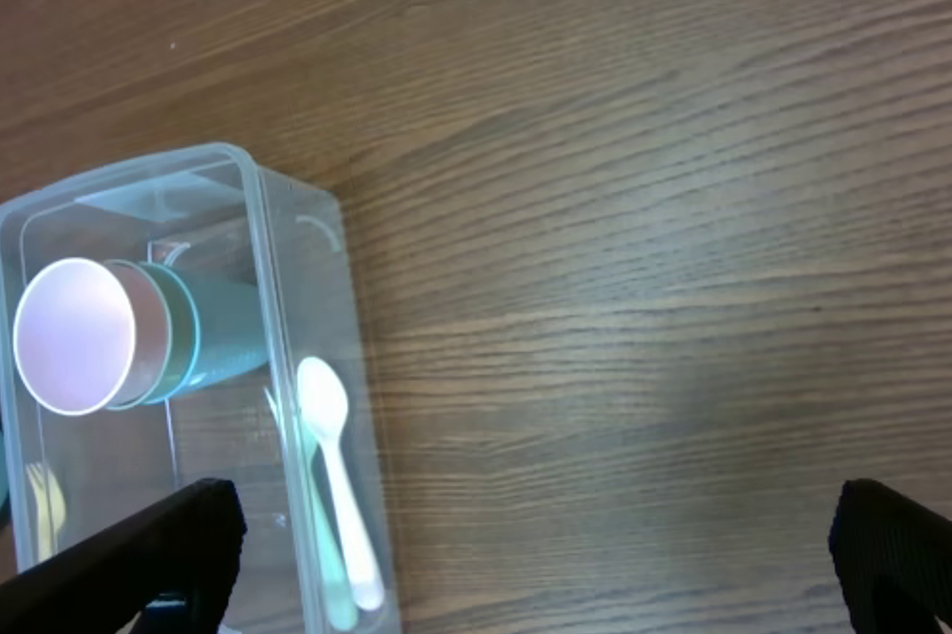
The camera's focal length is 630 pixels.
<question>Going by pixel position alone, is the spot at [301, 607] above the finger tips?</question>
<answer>no</answer>
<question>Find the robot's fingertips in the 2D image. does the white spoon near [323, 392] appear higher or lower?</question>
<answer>higher</answer>
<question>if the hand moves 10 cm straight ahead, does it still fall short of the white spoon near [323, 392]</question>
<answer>yes</answer>
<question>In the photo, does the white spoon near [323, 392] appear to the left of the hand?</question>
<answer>yes</answer>
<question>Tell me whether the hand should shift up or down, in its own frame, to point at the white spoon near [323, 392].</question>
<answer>down</answer>
